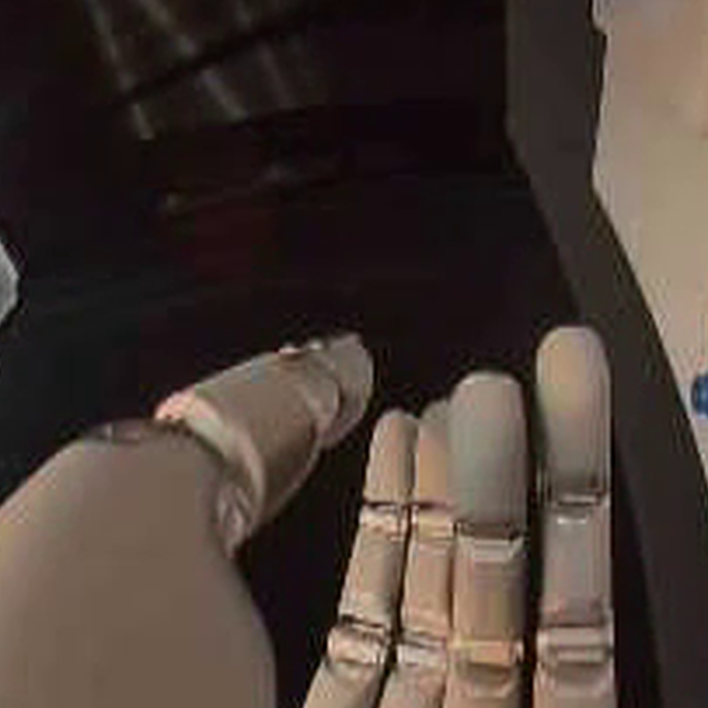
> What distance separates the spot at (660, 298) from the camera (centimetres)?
26.5 centimeters
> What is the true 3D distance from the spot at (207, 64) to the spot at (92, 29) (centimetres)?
33.6 centimeters
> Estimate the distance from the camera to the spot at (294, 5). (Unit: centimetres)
108.1 centimeters
